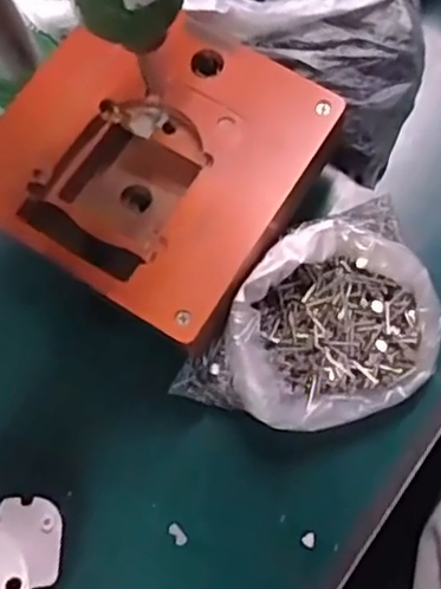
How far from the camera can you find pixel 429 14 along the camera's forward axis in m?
0.487

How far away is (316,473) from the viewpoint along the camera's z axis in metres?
0.391

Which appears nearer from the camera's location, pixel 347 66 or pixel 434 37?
pixel 347 66

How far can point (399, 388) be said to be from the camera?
14.86 inches

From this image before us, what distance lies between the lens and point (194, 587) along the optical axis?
384 mm

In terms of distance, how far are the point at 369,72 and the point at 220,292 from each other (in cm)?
16.5

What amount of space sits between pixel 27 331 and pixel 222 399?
0.430 ft

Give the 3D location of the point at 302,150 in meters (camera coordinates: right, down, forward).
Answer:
(0.043, -0.075, 0.371)

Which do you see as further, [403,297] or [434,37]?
[434,37]

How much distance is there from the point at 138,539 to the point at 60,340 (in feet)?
0.403

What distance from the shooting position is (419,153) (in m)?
0.443

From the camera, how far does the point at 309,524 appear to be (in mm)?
385

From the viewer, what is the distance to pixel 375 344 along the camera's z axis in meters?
0.381

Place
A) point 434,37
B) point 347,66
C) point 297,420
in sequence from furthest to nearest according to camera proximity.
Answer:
point 434,37 → point 347,66 → point 297,420

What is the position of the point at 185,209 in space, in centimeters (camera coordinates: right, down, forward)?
(-1.7, -4.3, 36.8)

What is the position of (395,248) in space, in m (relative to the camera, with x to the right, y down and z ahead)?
(0.093, -0.024, 0.377)

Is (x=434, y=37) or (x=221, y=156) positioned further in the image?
(x=434, y=37)

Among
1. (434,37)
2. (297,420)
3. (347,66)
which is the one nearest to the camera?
(297,420)

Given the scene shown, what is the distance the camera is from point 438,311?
380mm

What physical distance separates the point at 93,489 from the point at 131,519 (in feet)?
0.089

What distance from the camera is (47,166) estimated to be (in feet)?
1.233

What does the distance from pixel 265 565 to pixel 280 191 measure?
0.191m

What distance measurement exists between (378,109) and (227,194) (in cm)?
11.6
